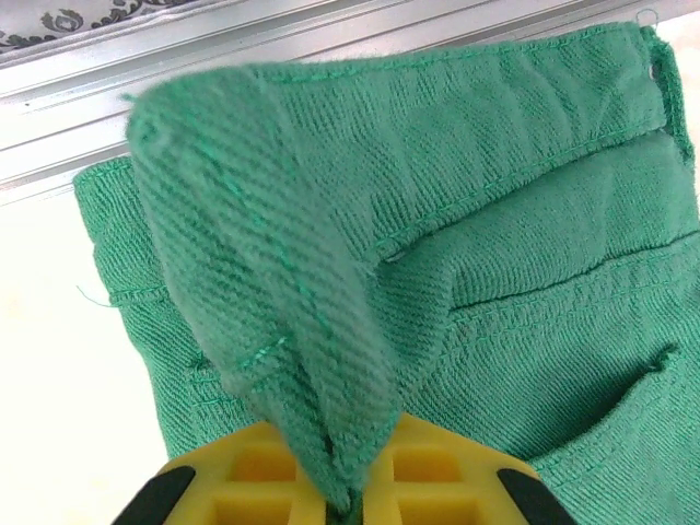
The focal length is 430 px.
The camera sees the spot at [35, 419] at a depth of 132 millimetres.
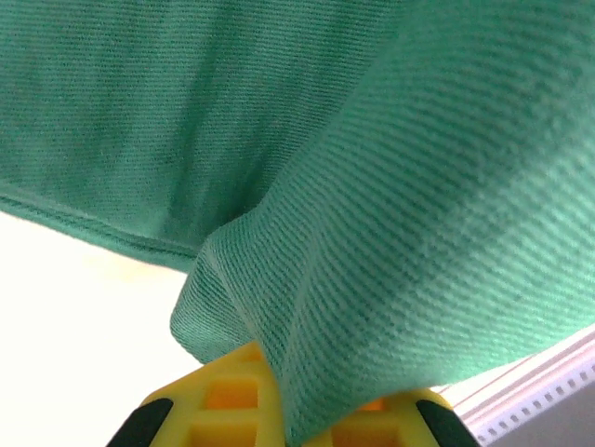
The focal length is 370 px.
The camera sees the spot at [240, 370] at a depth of 74 millimetres.
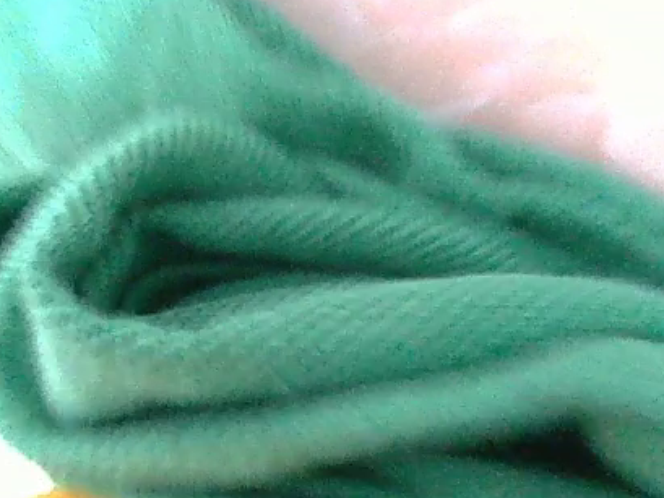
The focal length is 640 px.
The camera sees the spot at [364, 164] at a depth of 102 millimetres.
